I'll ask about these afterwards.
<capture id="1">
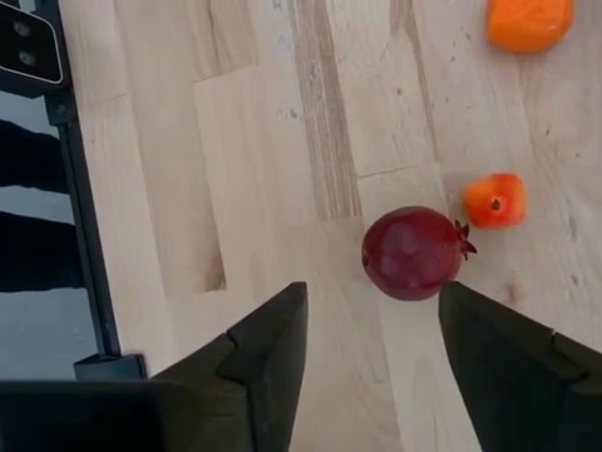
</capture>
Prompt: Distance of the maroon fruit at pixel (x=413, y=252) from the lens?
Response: Roughly 18.4 centimetres.

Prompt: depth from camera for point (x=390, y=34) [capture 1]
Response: Around 22.1 centimetres.

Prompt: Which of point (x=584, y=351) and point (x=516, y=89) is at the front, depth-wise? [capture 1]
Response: I'd say point (x=584, y=351).

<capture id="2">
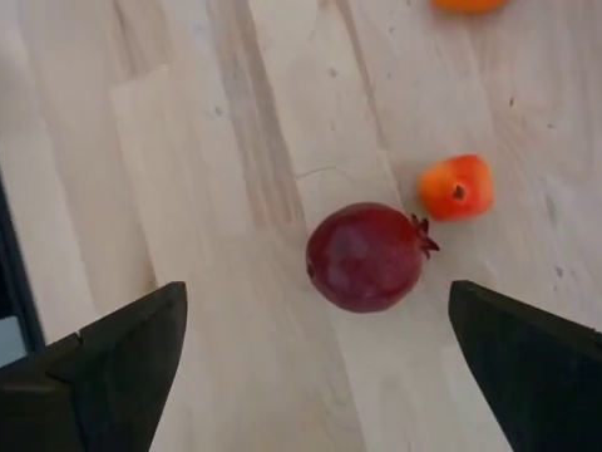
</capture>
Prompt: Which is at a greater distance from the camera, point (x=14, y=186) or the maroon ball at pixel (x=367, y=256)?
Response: Point (x=14, y=186), I'd say.

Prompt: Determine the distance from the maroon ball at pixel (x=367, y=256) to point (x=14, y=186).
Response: Best guess: 22.9 centimetres.

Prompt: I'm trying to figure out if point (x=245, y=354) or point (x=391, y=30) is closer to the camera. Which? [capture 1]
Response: Looks like point (x=245, y=354).

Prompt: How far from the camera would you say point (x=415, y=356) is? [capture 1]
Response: Maybe 22.6 centimetres.

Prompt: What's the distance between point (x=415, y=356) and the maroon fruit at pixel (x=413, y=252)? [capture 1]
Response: About 7.7 centimetres, straight-line.

